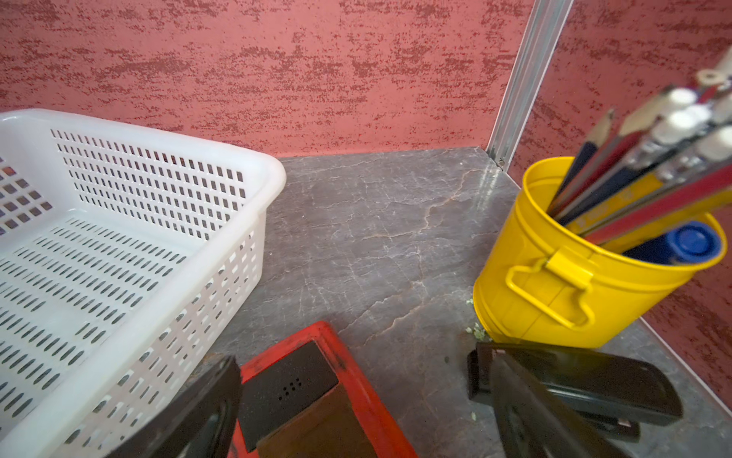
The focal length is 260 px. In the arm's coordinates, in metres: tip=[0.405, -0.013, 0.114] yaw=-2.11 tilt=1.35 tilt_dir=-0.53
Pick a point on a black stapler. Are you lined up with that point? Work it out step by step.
Black stapler: pixel (594, 381)
Where the gripper would land if lowered vertically: (366, 432)
Error right in the picture ≈ 0.132 m
Error up in the picture ≈ 0.021 m
Picture right, in the arm's axes = (cos(yaw), sin(yaw)) = (cos(-2.11), sin(-2.11)) = (-0.513, -0.858)
Picture up, in the arm's axes = (-sin(yaw), cos(yaw)) = (0.858, -0.513)
Move = error right * picture right + error up * picture up = 0.132 * (-0.513, -0.858) + 0.021 * (0.858, -0.513) = (-0.050, -0.124) m
Goal = tip + move = (0.405, -0.013) + (-0.050, -0.124) = (0.355, -0.137) m
Length of the move = sqrt((-0.050)^2 + (-0.124)^2) = 0.134 m
Lined up (within 0.02 m)? 0.134 >= 0.02, so no
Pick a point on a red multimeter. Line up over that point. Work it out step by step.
Red multimeter: pixel (348, 372)
Where the gripper would land if lowered vertically: (366, 432)
Error right in the picture ≈ -0.012 m
Error up in the picture ≈ 0.029 m
Picture right, in the arm's axes = (cos(yaw), sin(yaw)) = (cos(-2.11), sin(-2.11)) = (-0.513, -0.858)
Picture up, in the arm's axes = (-sin(yaw), cos(yaw)) = (0.858, -0.513)
Move = error right * picture right + error up * picture up = -0.012 * (-0.513, -0.858) + 0.029 * (0.858, -0.513) = (0.031, -0.005) m
Goal = tip + move = (0.405, -0.013) + (0.031, -0.005) = (0.436, -0.018) m
Length of the move = sqrt(0.031^2 + (-0.005)^2) = 0.031 m
Lined up to begin with (within 0.02 m)? 0.031 >= 0.02, so no
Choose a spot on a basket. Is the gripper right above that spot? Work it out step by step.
Basket: pixel (254, 221)
Where the gripper would land if lowered vertically: (366, 432)
Error right in the picture ≈ -0.070 m
Error up in the picture ≈ 0.085 m
Picture right, in the arm's axes = (cos(yaw), sin(yaw)) = (cos(-2.11), sin(-2.11)) = (-0.513, -0.858)
Picture up, in the arm's axes = (-sin(yaw), cos(yaw)) = (0.858, -0.513)
Move = error right * picture right + error up * picture up = -0.070 * (-0.513, -0.858) + 0.085 * (0.858, -0.513) = (0.109, 0.016) m
Goal = tip + move = (0.405, -0.013) + (0.109, 0.016) = (0.514, 0.003) m
Length of the move = sqrt(0.109^2 + 0.016^2) = 0.110 m
Lined up (within 0.02 m)? 0.110 >= 0.02, so no
